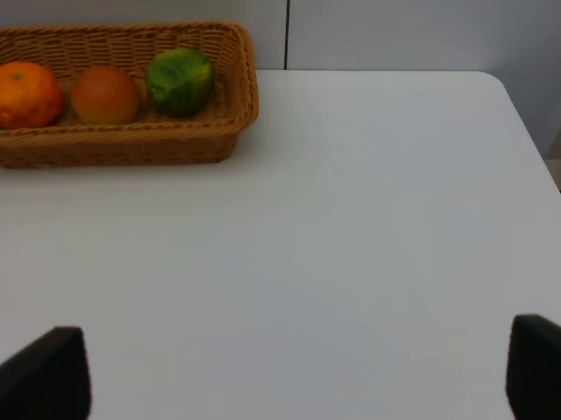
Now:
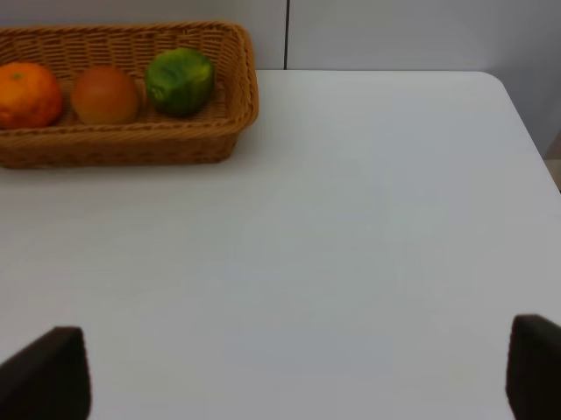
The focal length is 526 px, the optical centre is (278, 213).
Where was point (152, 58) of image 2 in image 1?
[152, 58]
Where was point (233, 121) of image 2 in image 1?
[233, 120]
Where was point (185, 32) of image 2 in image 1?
[185, 32]
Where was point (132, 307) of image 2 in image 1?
[132, 307]
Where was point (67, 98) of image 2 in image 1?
[67, 98]
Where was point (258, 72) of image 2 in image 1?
[258, 72]
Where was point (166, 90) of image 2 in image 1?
[166, 90]
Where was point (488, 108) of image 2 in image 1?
[489, 108]
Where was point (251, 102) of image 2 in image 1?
[251, 102]
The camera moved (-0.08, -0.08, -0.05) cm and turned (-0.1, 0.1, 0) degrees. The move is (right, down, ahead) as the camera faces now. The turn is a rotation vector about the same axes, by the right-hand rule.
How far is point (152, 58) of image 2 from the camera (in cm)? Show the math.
Match in image 1: (152, 58)
Lens distortion: small
Without the rotation = (152, 58) rotated by (0.1, -0.1, 0) degrees = (151, 57)
Disparity in x = 151 − 152 = -1 px, too small to triangulate
Estimated depth ≈ 58.4 cm
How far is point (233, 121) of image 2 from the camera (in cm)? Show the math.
Match in image 1: (233, 120)
Lens distortion: small
Without the rotation = (233, 120) rotated by (0.1, -0.1, 0) degrees = (232, 119)
Disparity in y = 119 − 121 = -2 px, too small to triangulate
Estimated depth ≈ 48.6 cm
